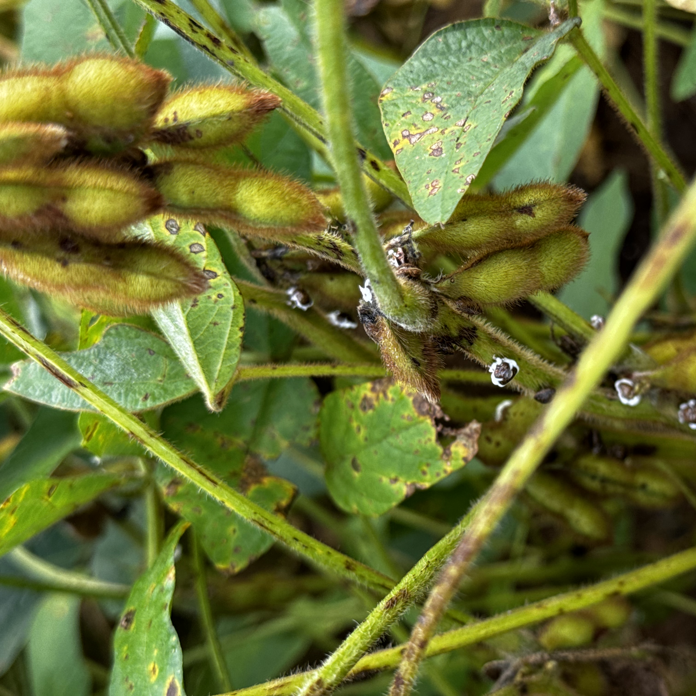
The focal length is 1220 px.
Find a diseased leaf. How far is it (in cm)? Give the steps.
Location: (456, 105)
Edges: (410, 194), (508, 21)
Apparent size = √((508 − 410)² + (194 − 21)²) = 199 px
Actual size ≈ 4.0 cm
Distance from the camera = focal length × actual size ÷ apparent size = 1220 × 4.0 ÷ 199 = 24.5 cm
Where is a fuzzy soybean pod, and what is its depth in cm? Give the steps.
Location: (239, 198)
Edges: (154, 178), (327, 221)
Apparent size = √((327 − 154)² + (221 − 178)²) = 178 px
Actual size ≈ 3.2 cm
Distance from the camera = focal length × actual size ÷ apparent size = 1220 × 3.2 ÷ 178 = 21.9 cm
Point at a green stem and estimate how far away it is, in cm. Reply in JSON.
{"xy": [662, 160], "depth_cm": 28.4}
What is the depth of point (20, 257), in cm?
21.2
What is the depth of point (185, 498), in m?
0.287
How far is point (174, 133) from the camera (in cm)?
22.7
